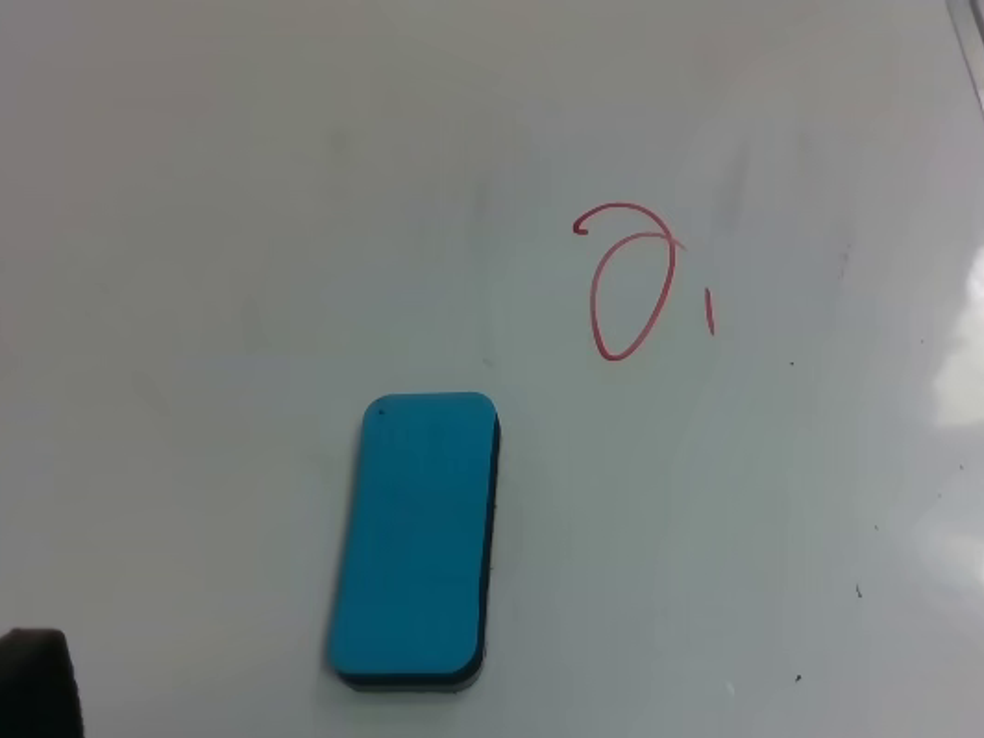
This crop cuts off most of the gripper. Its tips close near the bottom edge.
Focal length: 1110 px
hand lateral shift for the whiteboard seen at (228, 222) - 14 cm to the left
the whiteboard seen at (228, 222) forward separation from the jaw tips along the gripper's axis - 42 cm
